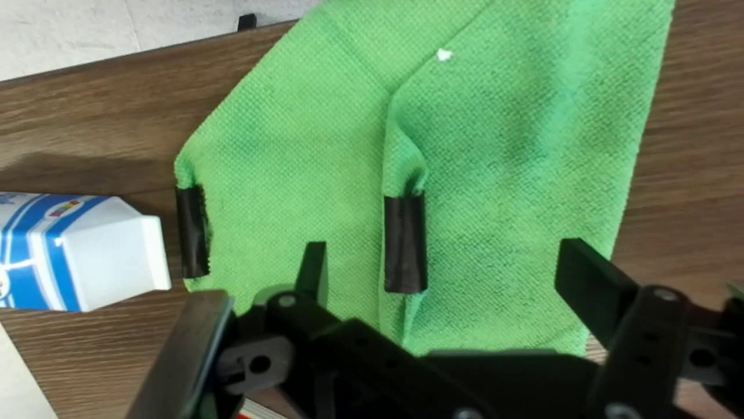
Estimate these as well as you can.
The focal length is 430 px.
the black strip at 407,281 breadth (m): 0.02
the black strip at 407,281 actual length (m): 0.05
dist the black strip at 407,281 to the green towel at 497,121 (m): 0.09
